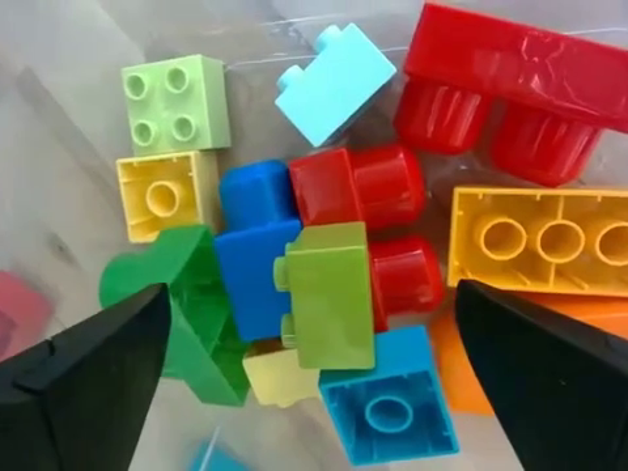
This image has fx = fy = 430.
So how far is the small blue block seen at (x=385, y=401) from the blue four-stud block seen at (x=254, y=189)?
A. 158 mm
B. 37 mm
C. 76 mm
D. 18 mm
C.
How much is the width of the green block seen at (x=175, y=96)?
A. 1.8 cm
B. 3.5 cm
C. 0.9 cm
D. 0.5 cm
B.
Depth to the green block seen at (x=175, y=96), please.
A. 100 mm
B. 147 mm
B.
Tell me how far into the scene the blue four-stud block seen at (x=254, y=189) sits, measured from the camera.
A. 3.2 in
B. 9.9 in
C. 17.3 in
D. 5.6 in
D.
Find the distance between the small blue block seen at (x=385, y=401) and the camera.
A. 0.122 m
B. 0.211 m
A.
